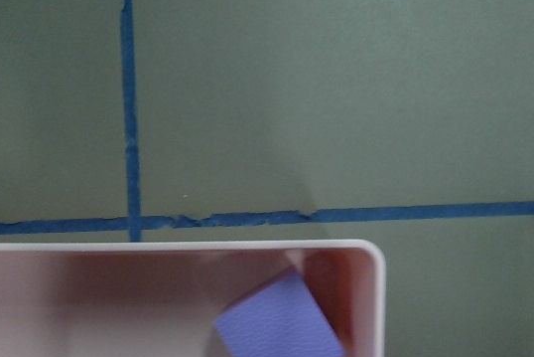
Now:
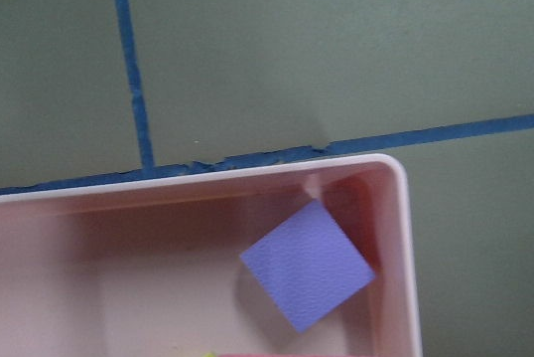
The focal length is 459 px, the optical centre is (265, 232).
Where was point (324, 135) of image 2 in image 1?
[310, 203]
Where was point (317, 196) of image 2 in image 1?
[298, 262]
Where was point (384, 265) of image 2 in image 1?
[356, 344]
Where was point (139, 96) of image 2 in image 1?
[133, 145]
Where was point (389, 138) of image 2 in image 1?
[375, 211]
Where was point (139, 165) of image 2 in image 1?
[125, 213]
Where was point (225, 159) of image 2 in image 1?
[212, 216]
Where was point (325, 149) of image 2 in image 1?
[311, 216]
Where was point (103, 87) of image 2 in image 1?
[97, 132]
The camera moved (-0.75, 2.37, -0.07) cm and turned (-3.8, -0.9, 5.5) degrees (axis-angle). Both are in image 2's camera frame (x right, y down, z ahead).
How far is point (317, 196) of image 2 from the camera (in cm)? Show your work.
Same point in image 1: (298, 262)
Lens distortion: small
Without the rotation = (298, 262) rotated by (3.8, 0.9, -5.5) degrees = (306, 228)
Disparity in y = 228 - 196 = 32 px
Pixels from centre = 228 - 232 = -4 px
Depth = (focal length * move down - pixels from centre * move ahead) / disparity = (459 * 2.37 - (-4) * (-0.07)) / 32 = (1087.83 - 0.28) / 32 = 1087.55 / 32 = 34.0 cm
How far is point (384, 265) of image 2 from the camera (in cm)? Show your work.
Same point in image 1: (356, 344)
Lens distortion: small
Without the rotation = (356, 344) rotated by (3.8, 0.9, -5.5) degrees = (371, 303)
Disparity in y = 303 - 265 = 38 px
Pixels from centre = 303 - 232 = 71 px
Depth = (focal length * move down - pixels from centre * move ahead) / disparity = (459 * 2.37 - 71 * (-0.07)) / 38 = (1087.83 - (-4.97)) / 38 = 1092.8 / 38 = 28.8 cm
